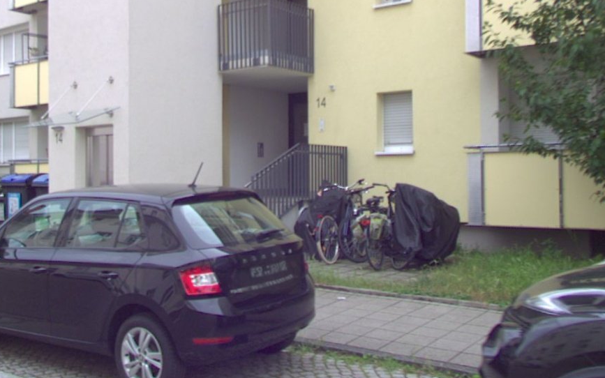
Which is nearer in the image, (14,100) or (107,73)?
(107,73)

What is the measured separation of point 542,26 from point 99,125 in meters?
7.65

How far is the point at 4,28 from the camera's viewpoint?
20511 millimetres

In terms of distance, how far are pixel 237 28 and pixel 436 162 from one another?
5.63 m

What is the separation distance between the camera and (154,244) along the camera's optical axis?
6031 mm

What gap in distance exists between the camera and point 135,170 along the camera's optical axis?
11.8 meters

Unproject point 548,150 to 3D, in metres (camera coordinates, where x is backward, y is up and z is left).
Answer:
(-11.40, 0.59, -3.71)

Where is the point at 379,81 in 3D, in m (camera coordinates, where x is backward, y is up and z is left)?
(-13.71, 2.02, -1.44)

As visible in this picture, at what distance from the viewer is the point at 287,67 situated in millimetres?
13808

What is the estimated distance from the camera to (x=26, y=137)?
20272mm

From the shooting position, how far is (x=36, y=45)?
19.5 metres

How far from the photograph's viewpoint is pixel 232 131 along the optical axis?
15.8 metres

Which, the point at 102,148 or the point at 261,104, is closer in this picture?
the point at 102,148

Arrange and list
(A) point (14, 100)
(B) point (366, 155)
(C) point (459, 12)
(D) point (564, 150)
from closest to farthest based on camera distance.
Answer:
1. (D) point (564, 150)
2. (C) point (459, 12)
3. (B) point (366, 155)
4. (A) point (14, 100)

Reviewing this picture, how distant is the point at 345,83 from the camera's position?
553 inches

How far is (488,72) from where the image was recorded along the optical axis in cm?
1264

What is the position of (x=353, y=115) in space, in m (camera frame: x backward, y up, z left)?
(-14.00, 1.42, -0.97)

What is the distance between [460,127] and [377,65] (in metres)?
1.97

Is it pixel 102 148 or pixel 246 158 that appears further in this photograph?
pixel 246 158

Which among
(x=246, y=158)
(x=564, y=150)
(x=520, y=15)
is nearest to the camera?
(x=520, y=15)

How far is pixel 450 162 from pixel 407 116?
129 centimetres

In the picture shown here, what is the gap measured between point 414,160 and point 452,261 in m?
3.59

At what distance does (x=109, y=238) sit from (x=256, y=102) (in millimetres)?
11243
